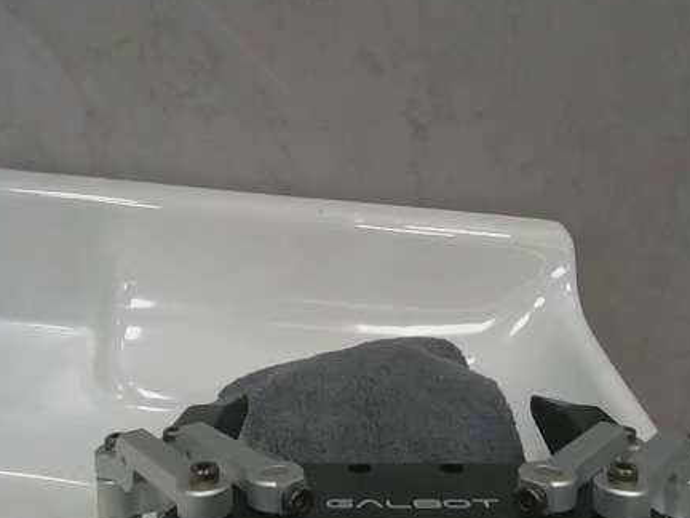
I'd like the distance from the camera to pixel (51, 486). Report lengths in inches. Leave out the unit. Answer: 9.0
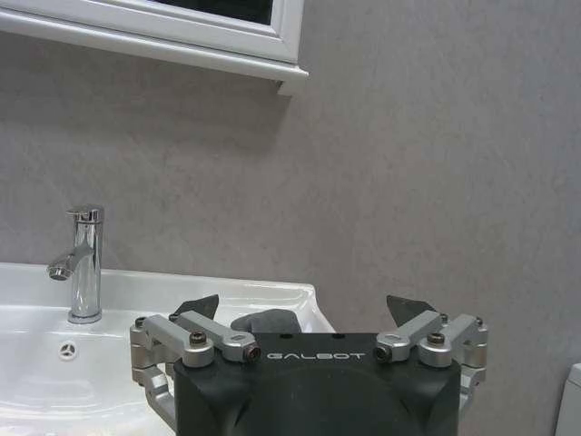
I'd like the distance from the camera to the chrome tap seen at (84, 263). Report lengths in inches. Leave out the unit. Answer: 22.1
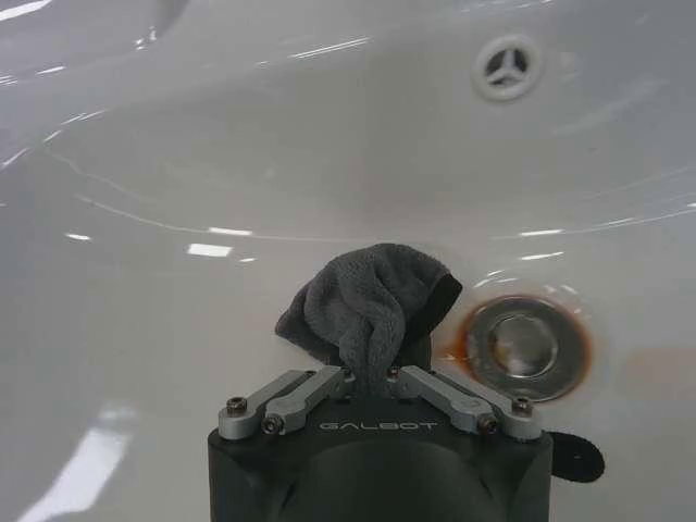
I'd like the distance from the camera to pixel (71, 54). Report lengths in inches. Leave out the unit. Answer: 10.0
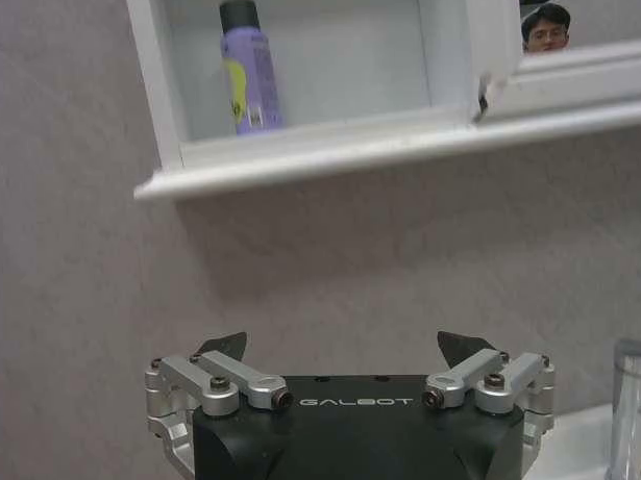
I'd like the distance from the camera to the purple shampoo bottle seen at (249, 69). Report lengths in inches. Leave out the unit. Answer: 14.4
